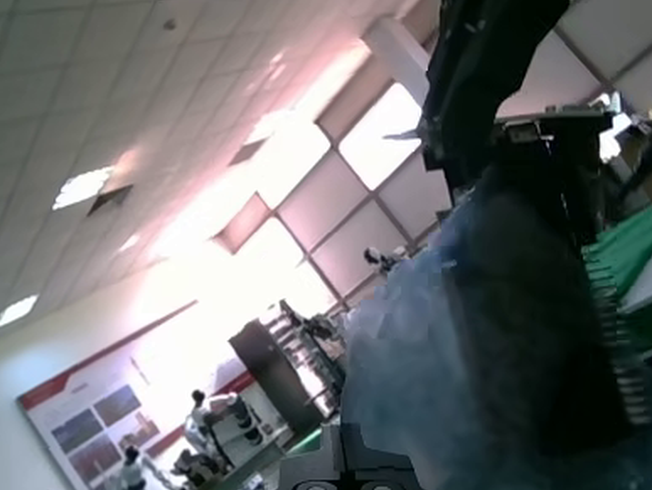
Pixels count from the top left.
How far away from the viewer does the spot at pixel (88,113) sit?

524.2 cm

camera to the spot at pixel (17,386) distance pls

754.8 cm

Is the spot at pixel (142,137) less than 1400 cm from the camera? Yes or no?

yes

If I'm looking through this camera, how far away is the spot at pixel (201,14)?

510.4 cm

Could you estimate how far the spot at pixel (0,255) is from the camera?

623.5 cm

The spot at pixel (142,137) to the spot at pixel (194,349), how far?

339.1 cm

